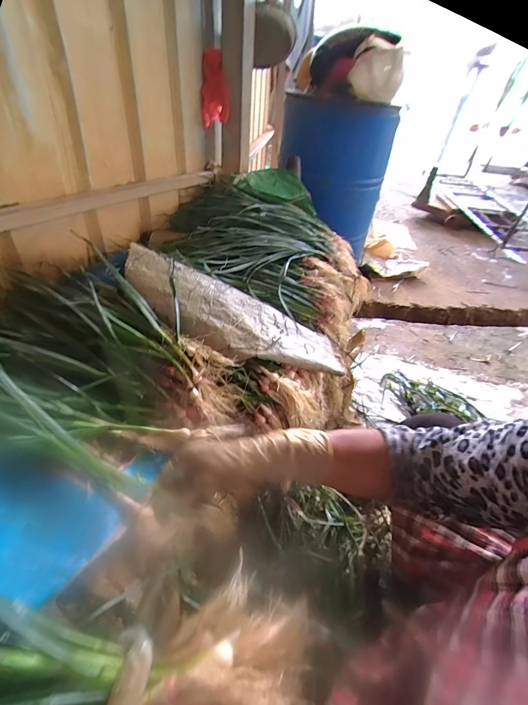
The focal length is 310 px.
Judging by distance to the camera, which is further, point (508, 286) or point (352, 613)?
point (508, 286)

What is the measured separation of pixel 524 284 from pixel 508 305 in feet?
1.27

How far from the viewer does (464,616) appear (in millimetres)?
230

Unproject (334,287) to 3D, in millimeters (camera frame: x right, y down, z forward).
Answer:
(192, -177, 856)

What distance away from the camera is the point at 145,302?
59.5 centimetres

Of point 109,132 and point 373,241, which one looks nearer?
point 109,132

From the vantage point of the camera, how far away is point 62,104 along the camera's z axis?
67.8 cm

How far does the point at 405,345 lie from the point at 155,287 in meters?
1.19

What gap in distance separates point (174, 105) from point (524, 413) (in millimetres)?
1596

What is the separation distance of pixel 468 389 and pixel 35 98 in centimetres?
152.2

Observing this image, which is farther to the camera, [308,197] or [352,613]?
[308,197]

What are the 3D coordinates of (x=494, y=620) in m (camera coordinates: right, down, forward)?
(0.149, 0.173, 0.202)

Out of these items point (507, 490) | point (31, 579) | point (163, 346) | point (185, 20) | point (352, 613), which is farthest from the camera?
point (185, 20)

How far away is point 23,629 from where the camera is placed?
0.22m

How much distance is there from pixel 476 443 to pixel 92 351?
1.770 feet

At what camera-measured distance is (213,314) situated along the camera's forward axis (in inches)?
24.25

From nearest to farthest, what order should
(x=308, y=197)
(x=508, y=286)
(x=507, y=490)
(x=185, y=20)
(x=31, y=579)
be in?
1. (x=507, y=490)
2. (x=31, y=579)
3. (x=185, y=20)
4. (x=308, y=197)
5. (x=508, y=286)

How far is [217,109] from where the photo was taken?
1114 mm

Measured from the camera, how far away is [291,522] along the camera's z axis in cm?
51.7

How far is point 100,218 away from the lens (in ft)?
2.97

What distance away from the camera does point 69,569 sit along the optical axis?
1.000ft

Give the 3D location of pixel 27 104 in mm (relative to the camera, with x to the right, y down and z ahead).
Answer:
(-461, -483, 610)

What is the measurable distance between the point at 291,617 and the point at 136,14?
1.27 meters
